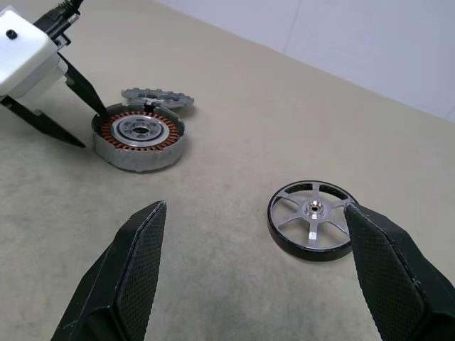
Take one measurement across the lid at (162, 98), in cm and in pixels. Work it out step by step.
Real size: about 9.1 cm
Edge pixels: (121, 94), (193, 102)
Apparent size = sqrt((193 - 121)^2 + (102 - 94)^2) = 72 px
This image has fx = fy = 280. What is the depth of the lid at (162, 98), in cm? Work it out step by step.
Depth = focal length * real size / apparent size = 280 * 9.1 / 72 = 35.4 cm
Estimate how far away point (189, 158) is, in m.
0.313
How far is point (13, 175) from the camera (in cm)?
24.4
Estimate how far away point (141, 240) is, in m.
0.077
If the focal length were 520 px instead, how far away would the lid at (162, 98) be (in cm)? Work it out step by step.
Depth = focal length * real size / apparent size = 520 * 9.1 / 72 = 65.7 cm
